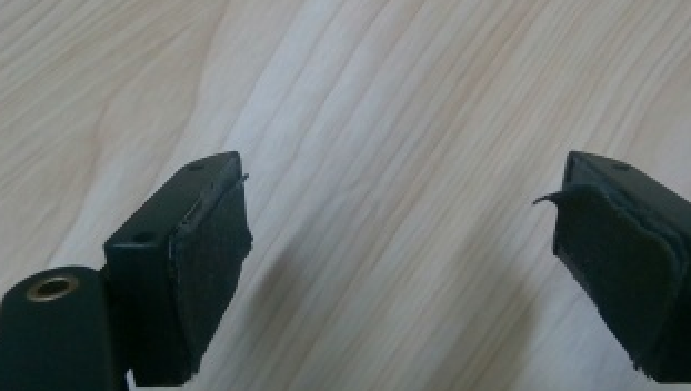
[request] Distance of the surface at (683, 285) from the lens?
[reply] 67mm.
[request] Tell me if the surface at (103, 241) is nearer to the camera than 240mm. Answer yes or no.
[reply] Yes.
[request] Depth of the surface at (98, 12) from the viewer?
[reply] 150mm.
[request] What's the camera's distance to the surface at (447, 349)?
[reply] 108mm.
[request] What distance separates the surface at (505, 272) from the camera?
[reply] 114mm.
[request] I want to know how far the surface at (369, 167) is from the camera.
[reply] 127mm.
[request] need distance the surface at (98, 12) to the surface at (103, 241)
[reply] 75mm.
